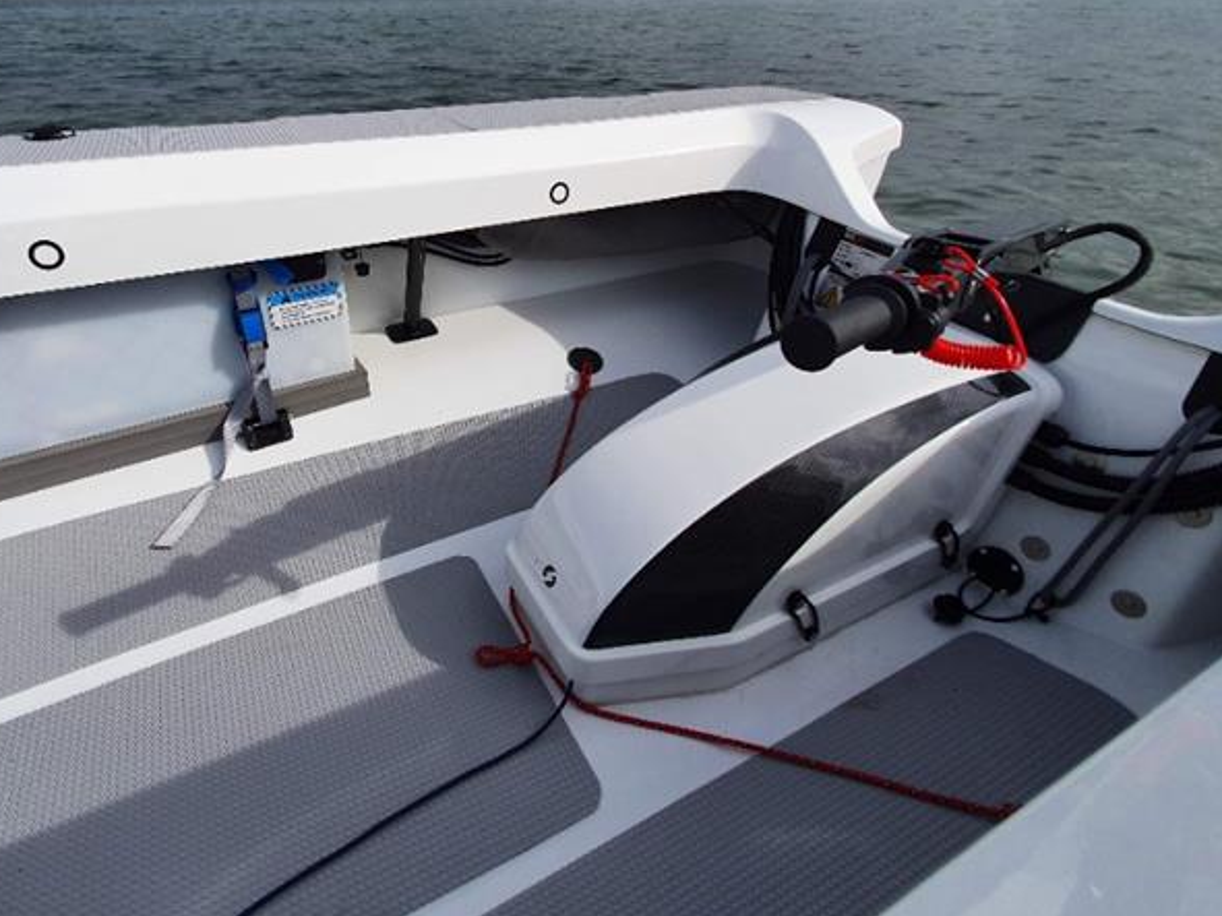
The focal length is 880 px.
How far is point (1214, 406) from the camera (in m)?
1.409
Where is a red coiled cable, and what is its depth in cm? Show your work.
Location: (960, 348)
Opposite edges: (948, 247), (995, 369)
Size in the image = √((995 - 948)² + (369 - 247)²) = 131 px
Actual size ≈ 16.0 cm
Distance = focal length · actual size / size in the image = 880 · 16.0 / 131 = 107.5 cm
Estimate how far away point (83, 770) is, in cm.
138.7
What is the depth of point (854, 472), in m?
1.368
